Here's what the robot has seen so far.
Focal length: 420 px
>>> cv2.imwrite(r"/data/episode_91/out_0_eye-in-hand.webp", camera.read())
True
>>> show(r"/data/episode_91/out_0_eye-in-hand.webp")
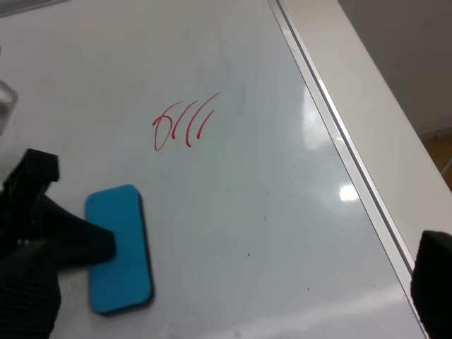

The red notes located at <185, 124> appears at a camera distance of 48 cm.
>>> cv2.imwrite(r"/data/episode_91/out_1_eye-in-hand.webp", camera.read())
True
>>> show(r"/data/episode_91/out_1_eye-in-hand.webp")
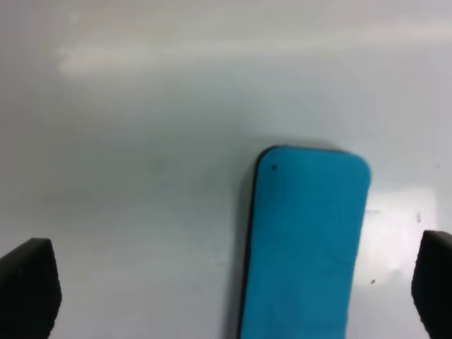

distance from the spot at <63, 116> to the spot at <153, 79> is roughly 5 cm
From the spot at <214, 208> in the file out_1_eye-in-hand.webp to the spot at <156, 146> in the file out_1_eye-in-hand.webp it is 4 cm.
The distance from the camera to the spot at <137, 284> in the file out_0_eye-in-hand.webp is 36 cm.
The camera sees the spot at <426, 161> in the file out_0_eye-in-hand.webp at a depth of 41 cm.
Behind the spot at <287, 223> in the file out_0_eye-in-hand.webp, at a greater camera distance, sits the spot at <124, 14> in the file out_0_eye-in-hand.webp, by 25 cm.
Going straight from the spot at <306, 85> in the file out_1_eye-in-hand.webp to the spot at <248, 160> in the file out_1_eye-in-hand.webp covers 5 cm.
